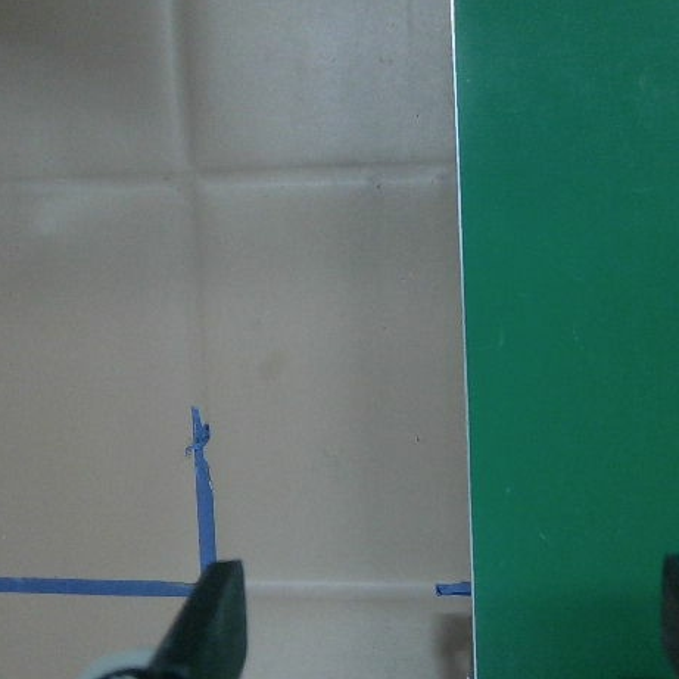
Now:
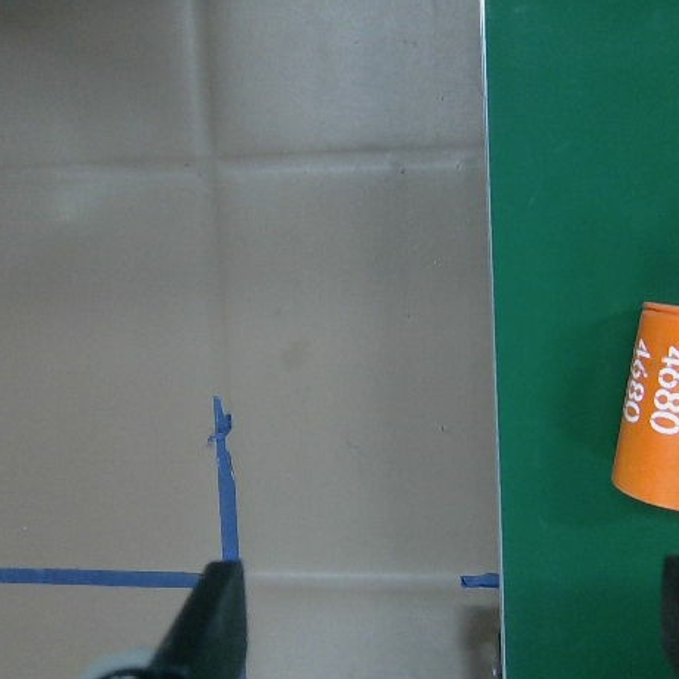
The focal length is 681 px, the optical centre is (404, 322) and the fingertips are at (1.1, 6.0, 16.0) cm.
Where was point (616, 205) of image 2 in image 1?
[581, 227]
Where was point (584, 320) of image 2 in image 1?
[550, 336]
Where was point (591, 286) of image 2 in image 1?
[557, 304]
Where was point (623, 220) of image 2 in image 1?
[588, 241]
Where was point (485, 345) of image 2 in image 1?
[458, 358]
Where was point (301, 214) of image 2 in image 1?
[278, 227]
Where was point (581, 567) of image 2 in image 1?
[550, 575]
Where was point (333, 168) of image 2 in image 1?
[310, 183]
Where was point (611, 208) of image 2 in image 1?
[577, 230]
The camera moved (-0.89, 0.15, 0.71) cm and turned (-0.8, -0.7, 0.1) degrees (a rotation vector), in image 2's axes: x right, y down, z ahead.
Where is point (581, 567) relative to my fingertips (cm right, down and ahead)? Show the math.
Match in image 1: (550, 575)
Lens distortion: small
Corrected for the turn = (550, 575) rotated by (0.8, 0.7, -0.1) degrees = (558, 565)
Shift in x = 558 − 581 = -23 px
Pixels from centre = 558 − 404 = 154 px
Depth = (focal length × move right − pixels from centre × move ahead) / shift = (681 × (-0.89) − 154 × 0.71) / (-23) = (-606.09 − 109.34) / (-23) = -715.43 / (-23) = 31.1 cm
Right of the camera = (x − centre x) × depth / focal length = (581 − 404) × 31.1 / 681 = 8.1 cm
Down from the camera = (y − centre y) × depth / focal length = (567 − 322) × 31.1 / 681 = 11.2 cm
From the fingertips = (right, down, depth) − fingertips = (8.1, 11.2, 31.1) − (1.1, 6.0, 16.0) = (7.0, 5.2, 15.1) cm
Is that point where the fingertips would close? no
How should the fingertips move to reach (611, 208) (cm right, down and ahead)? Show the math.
Match in image 1: (577, 230)
Lens distortion: small
Corrected for the turn = (577, 230) rotated by (0.8, 0.7, -0.1) degrees = (586, 220)
Shift in x = 586 − 611 = -25 px
Pixels from centre = 586 − 404 = 182 px
Depth = (focal length × move right − pixels from centre × move ahead) / shift = (681 × (-0.89) − 182 × 0.71) / (-25) = (-606.09 − 129.22) / (-25) = -735.31 / (-25) = 29.4 cm
Right of the camera = (x − centre x) × depth / focal length = (611 − 404) × 29.4 / 681 = 8.9 cm
Down from the camera = (y − centre y) × depth / focal length = (208 − 322) × 29.4 / 681 = -4.9 cm
From the fingertips = (right, down, depth) − fingertips = (8.9, -4.9, 29.4) − (1.1, 6.0, 16.0) = (7.8, -10.9, 13.4) cm
Is that point where the fingertips would close? no
